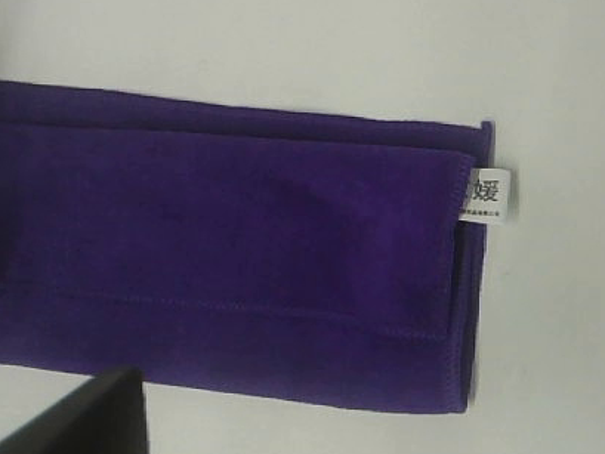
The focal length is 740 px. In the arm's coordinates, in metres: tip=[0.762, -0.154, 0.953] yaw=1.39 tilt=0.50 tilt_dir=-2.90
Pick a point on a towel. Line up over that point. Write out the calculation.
Towel: pixel (210, 252)
Where the gripper would land: (478, 341)
Gap right in the image ~ -0.117 m
Gap up in the image ~ 0.039 m
Image right, in the arm's axes = (cos(yaw), sin(yaw)) = (cos(1.39), sin(1.39)) = (0.180, 0.984)
Image up, in the arm's axes = (-sin(yaw), cos(yaw)) = (-0.984, 0.180)
Move = gap right * image right + gap up * image up = -0.117 * (0.180, 0.984) + 0.039 * (-0.984, 0.180) = (-0.059, -0.108) m
New position = tip + move = (0.762, -0.154) + (-0.059, -0.108) = (0.703, -0.262) m
Length of the move = sqrt((-0.059)**2 + (-0.108)**2) = 0.123 m
Lined up before moving (within 0.02 m)? 0.123 >= 0.02, so no
